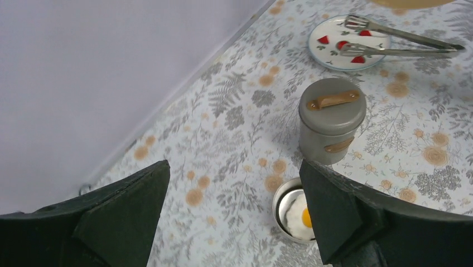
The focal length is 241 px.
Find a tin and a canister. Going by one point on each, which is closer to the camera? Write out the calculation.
Tin: at (280, 194), depth: about 45.9 cm
Canister: at (330, 128), depth: about 38.1 cm
Comparison: 38.1 < 45.9
Answer: canister
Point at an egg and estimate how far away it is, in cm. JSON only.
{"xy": [295, 218], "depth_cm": 42.8}
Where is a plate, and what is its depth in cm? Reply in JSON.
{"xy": [319, 53], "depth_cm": 64.4}
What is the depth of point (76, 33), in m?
0.444
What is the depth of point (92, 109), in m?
0.541
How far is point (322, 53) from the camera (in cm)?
64.3
